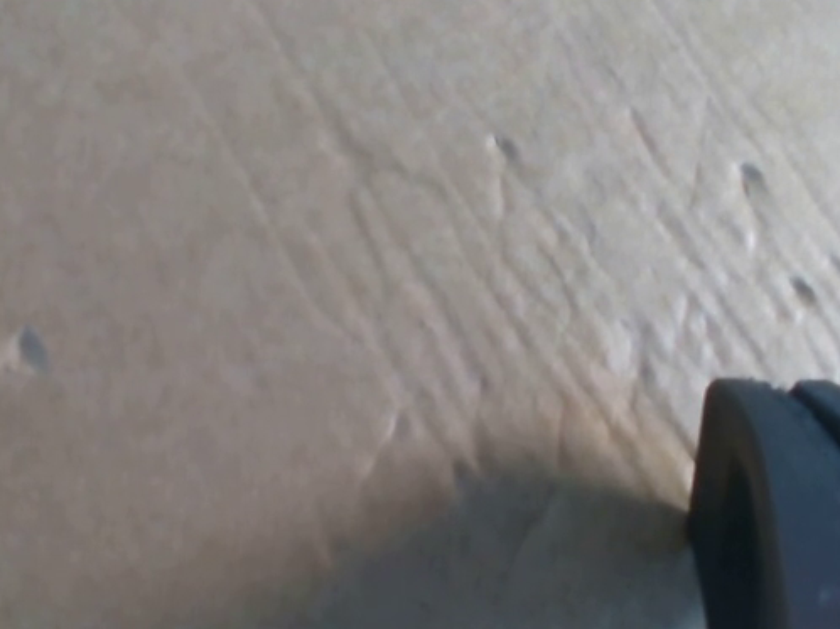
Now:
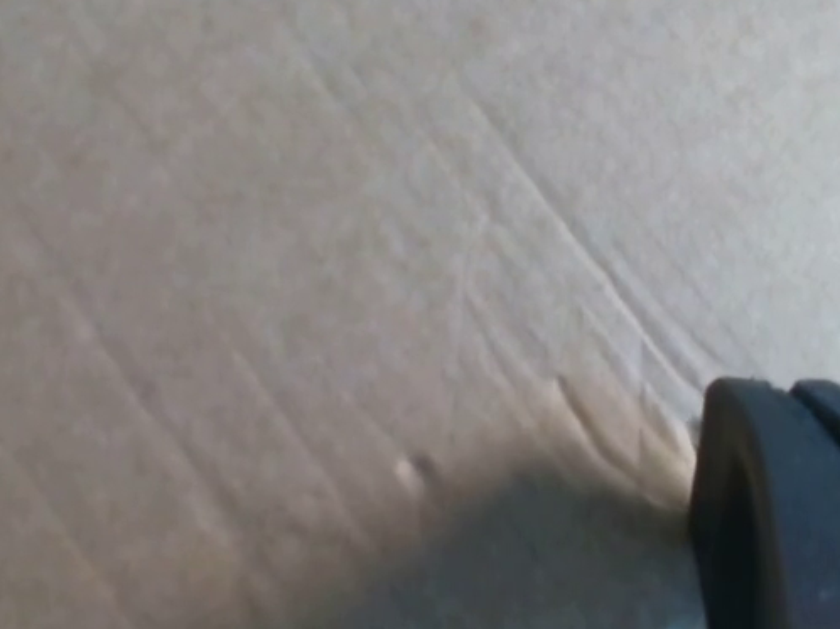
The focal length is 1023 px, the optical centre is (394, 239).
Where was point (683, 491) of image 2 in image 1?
moved
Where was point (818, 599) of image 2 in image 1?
on the gripper
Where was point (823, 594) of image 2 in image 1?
on the gripper
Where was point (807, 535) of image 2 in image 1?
on the gripper
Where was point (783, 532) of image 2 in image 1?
on the gripper
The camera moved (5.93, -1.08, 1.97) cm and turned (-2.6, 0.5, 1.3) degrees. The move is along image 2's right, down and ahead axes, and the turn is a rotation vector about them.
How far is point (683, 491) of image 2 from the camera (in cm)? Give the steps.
Match in image 1: it moved, so can't triangulate
Estimated depth ≈ 11.1 cm
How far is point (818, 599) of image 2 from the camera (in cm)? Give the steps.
Match in image 1: it moves with the camera, so can't triangulate
Estimated depth ≈ 7.3 cm
